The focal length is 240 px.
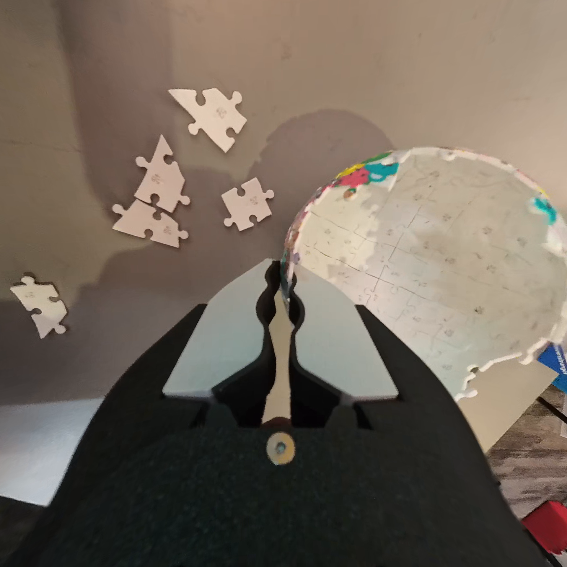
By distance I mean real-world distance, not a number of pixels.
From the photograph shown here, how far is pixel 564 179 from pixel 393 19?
0.672 feet

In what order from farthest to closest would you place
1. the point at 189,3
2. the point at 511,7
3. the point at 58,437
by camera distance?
the point at 58,437, the point at 511,7, the point at 189,3

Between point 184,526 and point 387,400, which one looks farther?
point 387,400

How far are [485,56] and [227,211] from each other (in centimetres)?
20.1

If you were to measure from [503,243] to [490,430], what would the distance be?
41.6 centimetres

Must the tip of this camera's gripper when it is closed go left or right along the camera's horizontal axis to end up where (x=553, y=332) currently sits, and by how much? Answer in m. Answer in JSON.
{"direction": "right", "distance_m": 0.112}

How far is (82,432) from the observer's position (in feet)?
0.721

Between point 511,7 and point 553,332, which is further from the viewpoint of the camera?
point 511,7

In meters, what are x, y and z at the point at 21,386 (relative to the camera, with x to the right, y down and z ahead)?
(-0.209, 0.082, 0.190)

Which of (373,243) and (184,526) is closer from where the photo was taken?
(184,526)

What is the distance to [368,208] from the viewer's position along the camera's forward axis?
0.154 metres

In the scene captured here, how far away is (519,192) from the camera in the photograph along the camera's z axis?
3.66 inches

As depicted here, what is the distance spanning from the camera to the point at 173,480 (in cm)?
4.4

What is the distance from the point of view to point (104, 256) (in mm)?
164

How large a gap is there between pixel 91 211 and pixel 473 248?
22.9 centimetres

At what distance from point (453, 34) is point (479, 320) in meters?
0.178

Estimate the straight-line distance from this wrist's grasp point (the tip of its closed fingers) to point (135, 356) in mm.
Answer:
154

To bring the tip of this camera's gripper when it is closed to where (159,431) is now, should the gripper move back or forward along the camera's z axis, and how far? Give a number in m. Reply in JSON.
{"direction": "back", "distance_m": 0.088}

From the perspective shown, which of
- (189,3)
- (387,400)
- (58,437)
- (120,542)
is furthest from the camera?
(58,437)

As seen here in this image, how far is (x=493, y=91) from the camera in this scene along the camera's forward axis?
168 mm

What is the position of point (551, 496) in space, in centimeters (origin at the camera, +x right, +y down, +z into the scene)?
(293.0, 233.5, 260.3)

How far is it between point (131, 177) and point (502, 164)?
187mm

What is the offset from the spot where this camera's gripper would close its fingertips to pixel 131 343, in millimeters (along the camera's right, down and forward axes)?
(-123, 59, 51)

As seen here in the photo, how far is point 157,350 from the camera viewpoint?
7.4 cm

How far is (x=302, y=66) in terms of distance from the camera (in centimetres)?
14.2

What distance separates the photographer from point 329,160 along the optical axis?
16.7 cm

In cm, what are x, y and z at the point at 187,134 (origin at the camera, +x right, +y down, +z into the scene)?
(-5.9, -9.1, 14.5)
